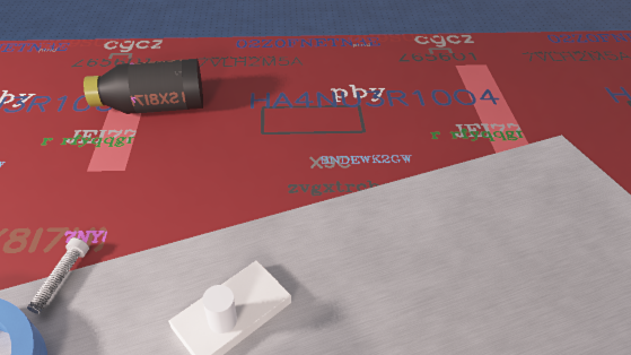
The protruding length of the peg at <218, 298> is 0.029 m.
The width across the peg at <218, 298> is 0.020 m.
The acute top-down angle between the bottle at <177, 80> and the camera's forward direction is 78°.
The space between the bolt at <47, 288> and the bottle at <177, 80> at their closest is 0.157 m.
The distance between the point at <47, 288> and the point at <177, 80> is 0.228 m.
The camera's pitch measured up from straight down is 45°.
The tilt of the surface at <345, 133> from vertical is 90°.
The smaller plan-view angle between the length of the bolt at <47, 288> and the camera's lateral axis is 77°.
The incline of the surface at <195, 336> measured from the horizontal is 0°.
